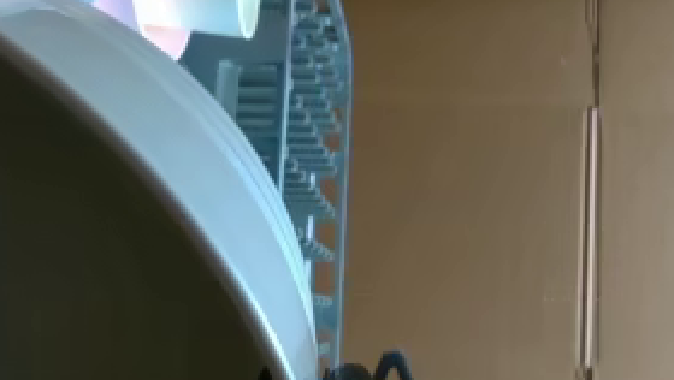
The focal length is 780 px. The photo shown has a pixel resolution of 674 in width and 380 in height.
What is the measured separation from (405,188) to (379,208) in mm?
50

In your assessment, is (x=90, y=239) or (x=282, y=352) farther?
(x=90, y=239)

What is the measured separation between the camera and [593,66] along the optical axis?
1213mm

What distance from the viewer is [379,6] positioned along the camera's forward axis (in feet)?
4.089

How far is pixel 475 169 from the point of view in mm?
1213

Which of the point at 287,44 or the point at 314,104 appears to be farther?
the point at 314,104

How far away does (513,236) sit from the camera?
1.199 metres

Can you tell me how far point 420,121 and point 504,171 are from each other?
0.150 m

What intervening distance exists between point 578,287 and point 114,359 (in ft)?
3.712

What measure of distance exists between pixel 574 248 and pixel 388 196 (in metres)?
0.287

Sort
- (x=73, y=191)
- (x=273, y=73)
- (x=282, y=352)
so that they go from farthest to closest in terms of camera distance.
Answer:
(x=273, y=73) → (x=73, y=191) → (x=282, y=352)

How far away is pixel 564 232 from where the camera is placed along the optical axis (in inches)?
46.99

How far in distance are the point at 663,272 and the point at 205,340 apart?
1170mm

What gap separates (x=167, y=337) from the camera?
12.7 cm

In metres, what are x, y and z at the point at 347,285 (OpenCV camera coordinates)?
(0.015, 0.142, 1.203)

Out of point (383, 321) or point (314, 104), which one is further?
point (383, 321)

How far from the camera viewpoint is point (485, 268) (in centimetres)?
119.7

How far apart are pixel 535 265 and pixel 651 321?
18.1 centimetres

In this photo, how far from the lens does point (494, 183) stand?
3.966 ft

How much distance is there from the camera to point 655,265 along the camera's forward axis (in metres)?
1.179

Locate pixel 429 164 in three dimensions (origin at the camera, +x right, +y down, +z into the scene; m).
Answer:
(0.143, -0.041, 1.218)

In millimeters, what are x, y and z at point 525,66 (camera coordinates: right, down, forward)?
(295, -195, 1222)

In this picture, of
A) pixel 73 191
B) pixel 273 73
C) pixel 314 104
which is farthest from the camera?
pixel 314 104
